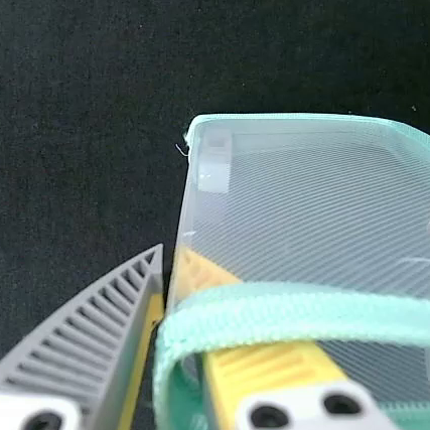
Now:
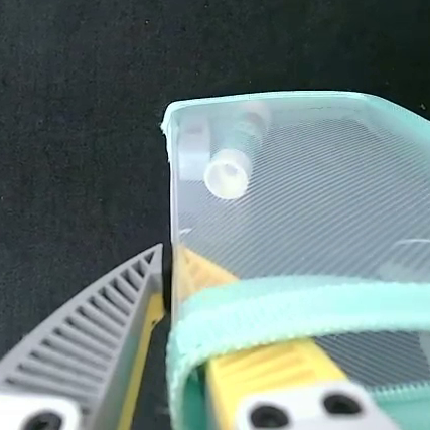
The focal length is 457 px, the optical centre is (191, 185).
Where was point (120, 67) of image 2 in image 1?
[114, 71]
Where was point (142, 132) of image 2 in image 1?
[137, 135]
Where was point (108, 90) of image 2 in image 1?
[102, 93]
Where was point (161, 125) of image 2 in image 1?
moved
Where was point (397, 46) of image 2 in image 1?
[389, 48]
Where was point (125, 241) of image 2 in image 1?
[120, 243]
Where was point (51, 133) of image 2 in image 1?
[46, 137]
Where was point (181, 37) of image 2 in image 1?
[175, 41]
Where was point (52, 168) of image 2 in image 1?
[48, 172]
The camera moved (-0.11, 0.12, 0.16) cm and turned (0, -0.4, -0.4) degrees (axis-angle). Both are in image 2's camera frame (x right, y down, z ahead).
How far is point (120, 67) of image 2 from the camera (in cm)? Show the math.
Match in image 1: (114, 71)
Lens distortion: small
Without the rotation = (114, 71) rotated by (0, 0.4, 0.4) degrees = (118, 71)
Shift in y = 71 − 67 = 4 px, too small to triangulate
Depth ≈ 27.4 cm
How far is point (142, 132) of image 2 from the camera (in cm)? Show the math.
Match in image 1: (137, 135)
Lens distortion: small
Without the rotation = (137, 135) rotated by (0, 0.4, 0.4) degrees = (141, 135)
Shift in y = 135 − 132 = 3 px, too small to triangulate
Depth ≈ 27.5 cm
